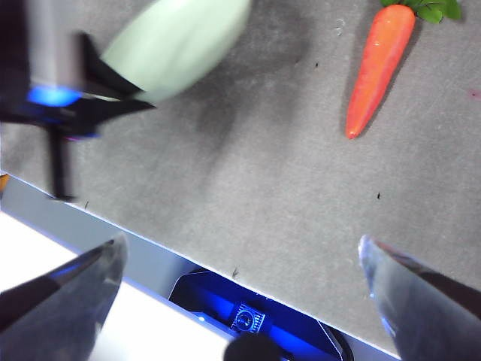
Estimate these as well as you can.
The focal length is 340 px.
In this camera frame, the fingers aim at the plate seen at (176, 49) once they move up.
From the hand's current position, the plate seen at (176, 49) is to the left.
In camera coordinates, the plate seen at (176, 49) has a depth of 30.8cm.
